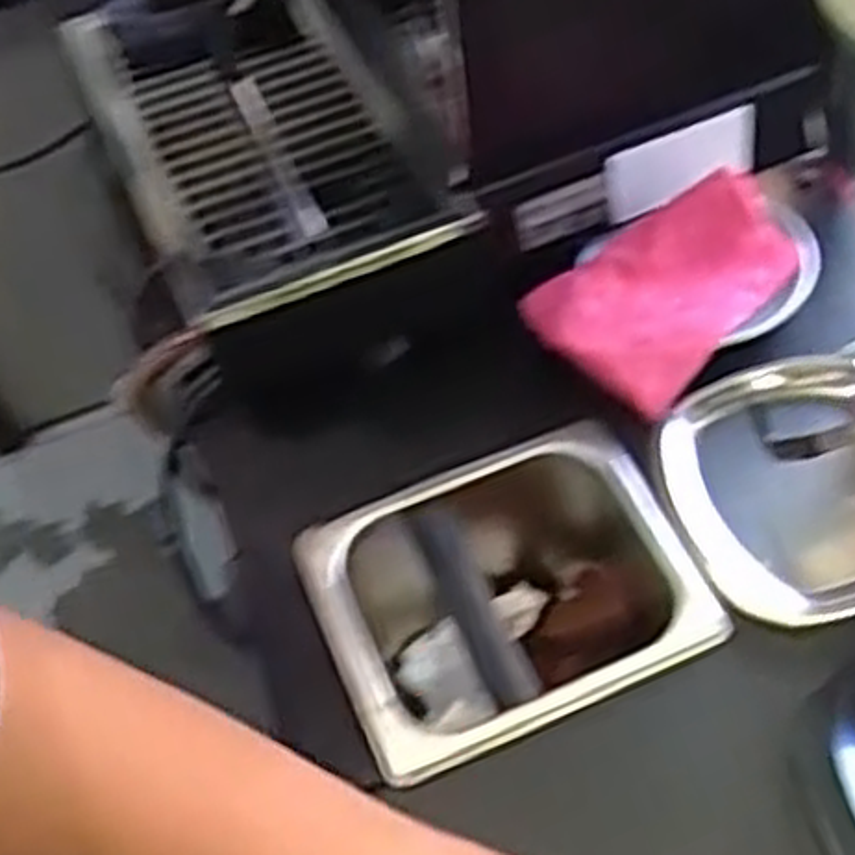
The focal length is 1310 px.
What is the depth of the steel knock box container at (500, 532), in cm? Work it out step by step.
Opposite edges: (336, 671), (670, 520)
Actual span ≈ 19.7 cm
Span in pixels = sqrt((670 - 336)^2 + (671 - 520)^2) = 367 px
Depth = focal length * actual span / span in pixels = 1310 * 19.7 / 367 = 70.3 cm
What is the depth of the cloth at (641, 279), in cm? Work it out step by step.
Opposite edges: (546, 347), (765, 196)
Actual span ≈ 15.3 cm
Span in pixels = sqrt((765 - 546)^2 + (347 - 196)^2) = 266 px
Depth = focal length * actual span / span in pixels = 1310 * 15.3 / 266 = 75.3 cm
